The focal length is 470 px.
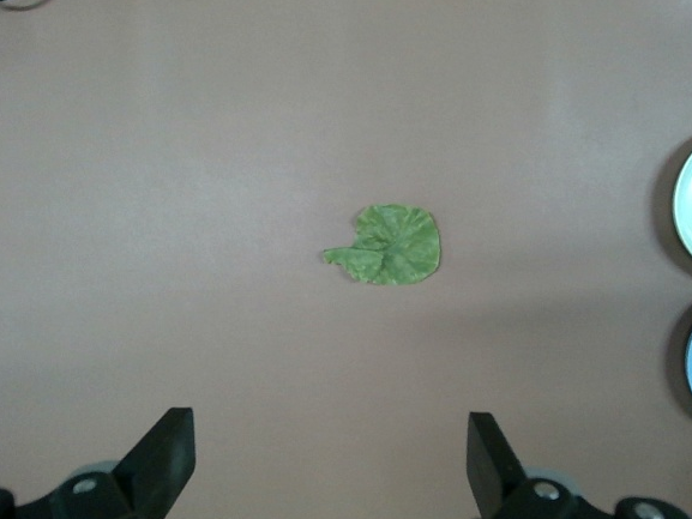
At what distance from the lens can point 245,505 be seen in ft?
2.058

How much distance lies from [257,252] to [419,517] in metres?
0.413

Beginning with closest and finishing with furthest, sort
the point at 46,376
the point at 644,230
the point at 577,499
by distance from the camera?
the point at 577,499 → the point at 644,230 → the point at 46,376

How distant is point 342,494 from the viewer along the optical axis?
2.031 feet

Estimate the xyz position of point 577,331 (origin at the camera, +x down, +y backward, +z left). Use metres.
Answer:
(0.093, -0.591, -0.300)

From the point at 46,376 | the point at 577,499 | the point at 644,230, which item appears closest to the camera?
the point at 577,499

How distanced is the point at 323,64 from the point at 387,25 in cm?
9.5

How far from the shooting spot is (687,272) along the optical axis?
0.579 metres

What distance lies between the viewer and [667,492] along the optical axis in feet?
1.954

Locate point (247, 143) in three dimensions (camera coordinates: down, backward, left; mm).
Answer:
(-150, -601, 126)

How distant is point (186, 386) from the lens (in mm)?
622

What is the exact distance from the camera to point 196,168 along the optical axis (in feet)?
1.990

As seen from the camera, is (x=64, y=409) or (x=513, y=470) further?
(x=64, y=409)

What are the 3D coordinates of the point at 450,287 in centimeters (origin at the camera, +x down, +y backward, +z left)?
(3.5, -59.7, -13.5)

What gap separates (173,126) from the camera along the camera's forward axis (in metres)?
0.606

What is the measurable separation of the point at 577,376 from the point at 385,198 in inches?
13.45

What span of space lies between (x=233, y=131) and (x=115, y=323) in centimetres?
29.7

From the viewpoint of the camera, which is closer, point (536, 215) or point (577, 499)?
point (577, 499)

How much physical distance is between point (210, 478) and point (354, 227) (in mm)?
389

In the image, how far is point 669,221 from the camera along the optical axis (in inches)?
22.72

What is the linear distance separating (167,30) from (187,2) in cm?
4.4

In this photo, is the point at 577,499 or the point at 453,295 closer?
the point at 577,499

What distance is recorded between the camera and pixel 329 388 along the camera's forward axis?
612mm
